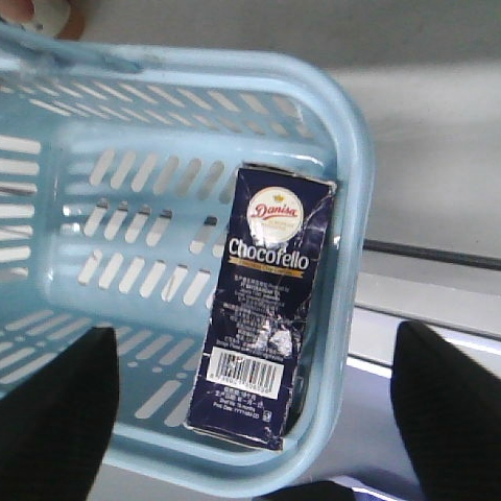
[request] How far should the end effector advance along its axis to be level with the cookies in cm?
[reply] 8.2 cm
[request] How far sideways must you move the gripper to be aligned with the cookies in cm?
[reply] Right by 0.7 cm
